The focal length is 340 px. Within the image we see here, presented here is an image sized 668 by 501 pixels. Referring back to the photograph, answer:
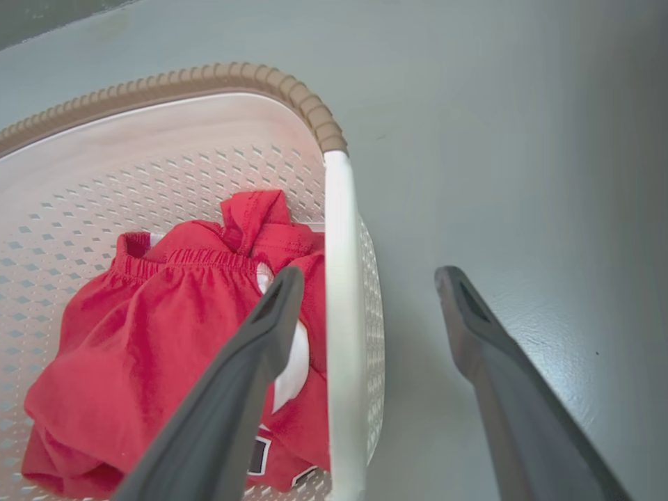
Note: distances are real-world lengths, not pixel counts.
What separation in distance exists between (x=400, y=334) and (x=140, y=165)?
0.204m

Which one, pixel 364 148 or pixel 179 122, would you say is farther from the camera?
pixel 364 148

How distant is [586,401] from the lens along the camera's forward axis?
0.610ft

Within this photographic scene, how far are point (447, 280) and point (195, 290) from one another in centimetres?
16.3

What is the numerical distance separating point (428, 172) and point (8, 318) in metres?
0.323

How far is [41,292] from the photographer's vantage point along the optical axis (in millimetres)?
260

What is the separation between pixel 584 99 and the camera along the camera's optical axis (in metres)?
0.220

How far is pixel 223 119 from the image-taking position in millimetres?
190

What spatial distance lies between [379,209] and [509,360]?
0.196m

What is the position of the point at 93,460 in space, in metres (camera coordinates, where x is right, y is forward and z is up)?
(-0.141, 0.204, -0.124)

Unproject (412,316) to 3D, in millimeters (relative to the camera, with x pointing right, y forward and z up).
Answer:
(55, 235, -46)

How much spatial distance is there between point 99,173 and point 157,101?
8.0 centimetres

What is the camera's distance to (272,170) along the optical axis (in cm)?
21.1

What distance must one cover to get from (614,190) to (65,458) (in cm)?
37.8

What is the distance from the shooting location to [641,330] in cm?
18.3

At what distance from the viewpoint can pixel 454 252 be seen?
0.778ft

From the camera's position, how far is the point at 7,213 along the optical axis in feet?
0.778

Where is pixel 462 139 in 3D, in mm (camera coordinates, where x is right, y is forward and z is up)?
(97, 250, 84)

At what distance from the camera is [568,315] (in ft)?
0.659
